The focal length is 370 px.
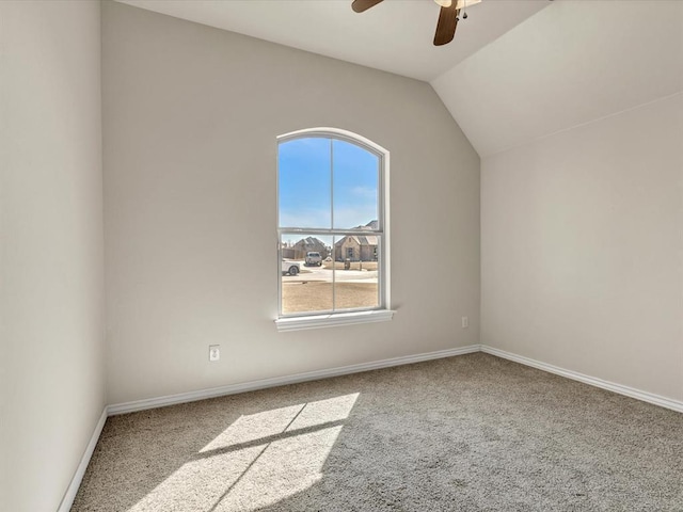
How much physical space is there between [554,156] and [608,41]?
1050 mm

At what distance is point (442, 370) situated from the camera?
3.59 m

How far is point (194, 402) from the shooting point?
285cm

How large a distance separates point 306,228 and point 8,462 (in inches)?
101

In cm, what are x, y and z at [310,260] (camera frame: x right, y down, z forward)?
(-29, 4, 343)

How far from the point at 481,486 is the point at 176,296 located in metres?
2.32

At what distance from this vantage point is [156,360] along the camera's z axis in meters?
2.75

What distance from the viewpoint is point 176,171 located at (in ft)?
9.20

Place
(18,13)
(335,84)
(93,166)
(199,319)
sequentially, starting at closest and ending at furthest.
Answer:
(18,13) < (93,166) < (199,319) < (335,84)

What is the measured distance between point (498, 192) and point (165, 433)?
3769 millimetres

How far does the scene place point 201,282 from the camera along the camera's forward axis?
9.46ft

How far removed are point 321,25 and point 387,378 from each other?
9.87 ft

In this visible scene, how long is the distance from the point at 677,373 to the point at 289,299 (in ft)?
9.79

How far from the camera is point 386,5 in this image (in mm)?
2668

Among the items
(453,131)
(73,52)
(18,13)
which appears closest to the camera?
(18,13)

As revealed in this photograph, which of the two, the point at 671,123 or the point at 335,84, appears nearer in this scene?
the point at 671,123

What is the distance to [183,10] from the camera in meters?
2.73

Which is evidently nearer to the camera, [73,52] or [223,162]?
[73,52]

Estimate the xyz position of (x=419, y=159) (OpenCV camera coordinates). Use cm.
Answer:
(82, -100, 387)

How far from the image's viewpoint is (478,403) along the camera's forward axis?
281cm

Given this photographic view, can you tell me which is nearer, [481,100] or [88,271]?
[88,271]

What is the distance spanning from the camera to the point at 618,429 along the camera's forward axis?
2.38 metres

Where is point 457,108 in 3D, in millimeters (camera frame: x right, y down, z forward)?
(1230, -1570, 3951)
